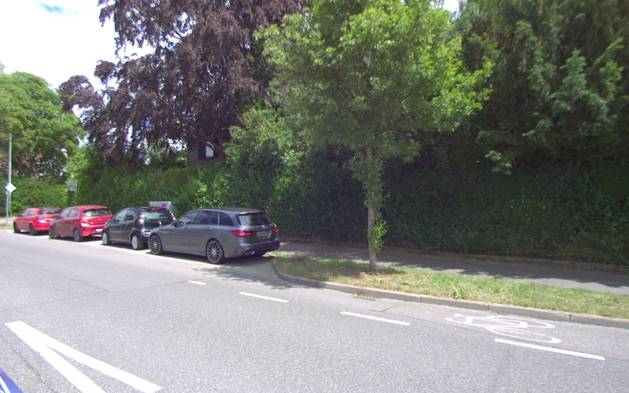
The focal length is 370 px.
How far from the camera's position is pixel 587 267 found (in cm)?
826

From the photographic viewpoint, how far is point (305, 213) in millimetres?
13092

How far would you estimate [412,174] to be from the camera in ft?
36.0

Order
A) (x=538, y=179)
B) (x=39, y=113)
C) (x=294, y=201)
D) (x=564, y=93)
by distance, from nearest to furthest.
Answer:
(x=564, y=93) → (x=538, y=179) → (x=294, y=201) → (x=39, y=113)

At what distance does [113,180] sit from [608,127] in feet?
76.0

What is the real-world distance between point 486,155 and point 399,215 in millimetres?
2752

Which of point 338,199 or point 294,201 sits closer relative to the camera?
point 338,199

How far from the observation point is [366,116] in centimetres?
785

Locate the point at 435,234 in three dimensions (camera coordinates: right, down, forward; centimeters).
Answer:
(329, 101, 1031)

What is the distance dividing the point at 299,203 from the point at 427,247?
4730 mm

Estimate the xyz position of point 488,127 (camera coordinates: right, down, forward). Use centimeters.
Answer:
(395, -152, 866)

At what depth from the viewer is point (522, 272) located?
27.3 ft

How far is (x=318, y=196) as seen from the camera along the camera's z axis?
12.7 metres

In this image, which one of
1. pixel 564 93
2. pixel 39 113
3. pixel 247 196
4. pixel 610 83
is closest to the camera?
pixel 610 83

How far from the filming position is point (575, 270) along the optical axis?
8.32 metres

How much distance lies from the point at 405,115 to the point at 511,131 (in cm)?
270

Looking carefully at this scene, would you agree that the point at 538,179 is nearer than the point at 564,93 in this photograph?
No

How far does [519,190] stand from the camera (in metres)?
9.17

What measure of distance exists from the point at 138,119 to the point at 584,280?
21854mm

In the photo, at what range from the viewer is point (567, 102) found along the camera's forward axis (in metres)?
7.10

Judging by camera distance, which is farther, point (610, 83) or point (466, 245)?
point (466, 245)

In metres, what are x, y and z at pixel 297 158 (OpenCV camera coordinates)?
(-0.65, -1.37, 13.78)

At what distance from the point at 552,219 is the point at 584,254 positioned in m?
1.13
